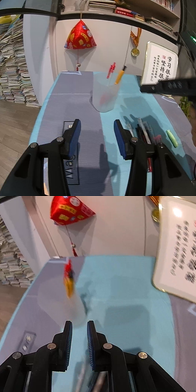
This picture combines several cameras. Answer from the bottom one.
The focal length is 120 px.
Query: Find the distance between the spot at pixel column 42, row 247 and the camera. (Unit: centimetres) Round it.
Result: 58
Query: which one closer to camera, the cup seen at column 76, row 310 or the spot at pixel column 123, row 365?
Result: spot at pixel column 123, row 365
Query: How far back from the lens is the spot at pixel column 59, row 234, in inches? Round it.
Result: 22
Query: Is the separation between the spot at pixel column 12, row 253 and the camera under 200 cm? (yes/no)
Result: Yes
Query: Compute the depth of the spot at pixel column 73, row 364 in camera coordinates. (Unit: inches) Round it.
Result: 7
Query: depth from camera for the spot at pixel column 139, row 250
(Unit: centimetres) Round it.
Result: 55
